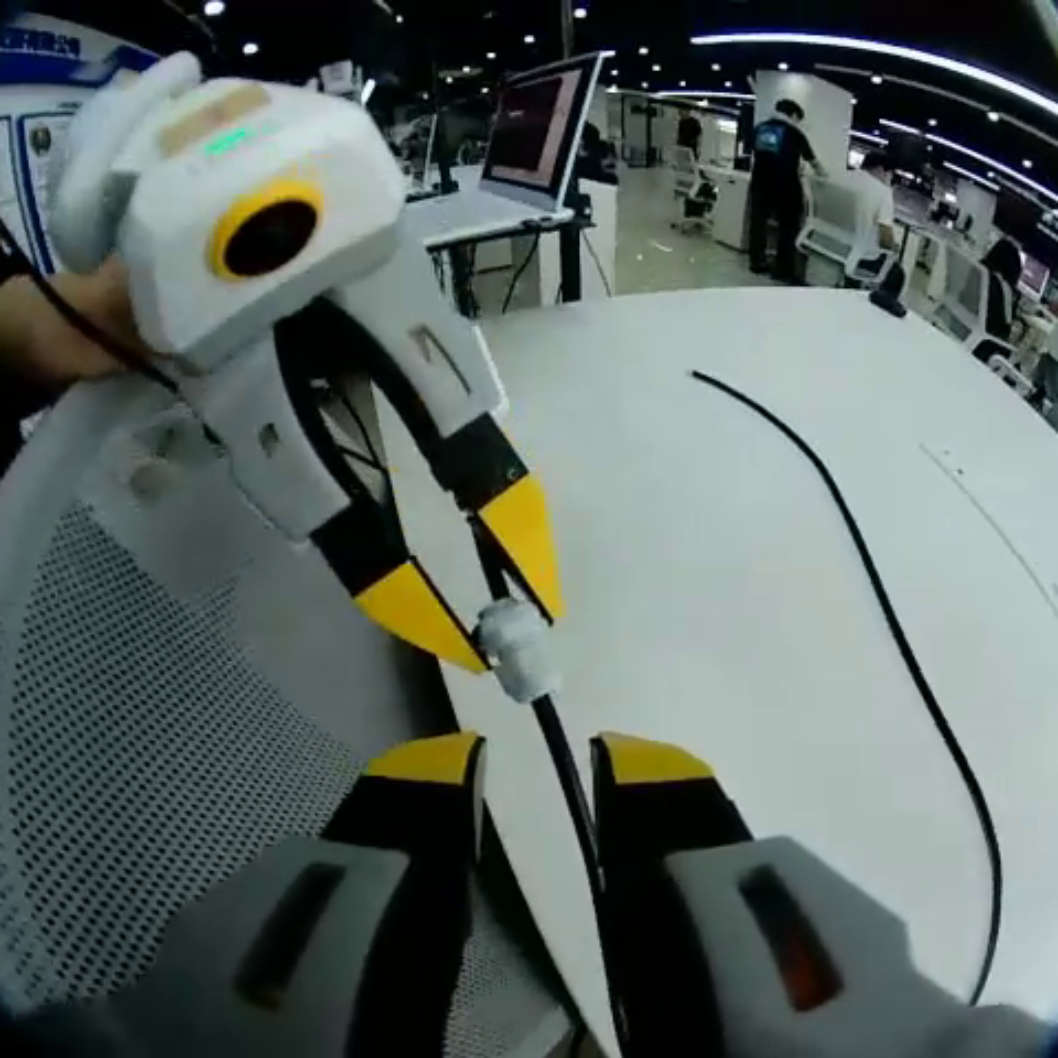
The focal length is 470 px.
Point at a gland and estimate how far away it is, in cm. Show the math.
Position in the image: (512, 640)
Endpoints: (497, 600), (540, 696)
Size in the image = √((540 − 497)² + (696 − 600)²) = 105 px
Real size ≈ 3.2 cm
Distance from the camera = focal length × real size ÷ size in the image = 470 × 3.2 ÷ 105 = 14.3 cm
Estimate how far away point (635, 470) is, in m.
0.38
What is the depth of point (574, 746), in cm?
24.1
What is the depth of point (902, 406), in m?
0.47
